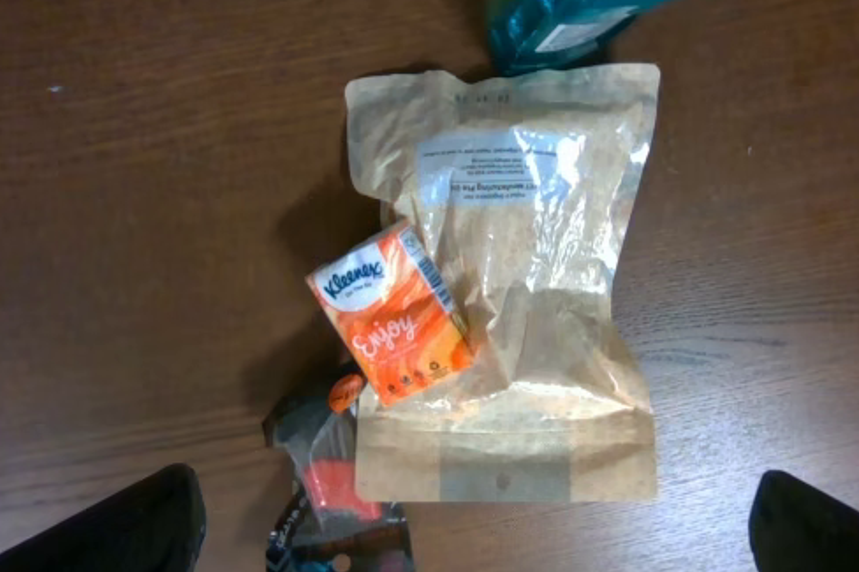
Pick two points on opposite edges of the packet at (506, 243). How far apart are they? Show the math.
Real size ≈ 21.3 cm
Endpoints: (502, 79), (514, 499)
Size in pixels = √((514 - 502)² + (499 - 79)²) = 420 px
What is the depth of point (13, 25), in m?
0.264
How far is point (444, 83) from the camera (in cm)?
27.4
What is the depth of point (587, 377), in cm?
28.9
